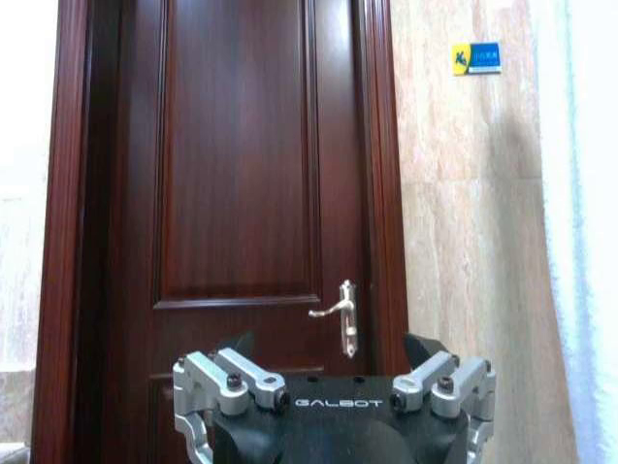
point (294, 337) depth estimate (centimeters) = 81.7
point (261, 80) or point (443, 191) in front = point (443, 191)
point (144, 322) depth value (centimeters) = 81.9
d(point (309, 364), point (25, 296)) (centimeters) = 67.6
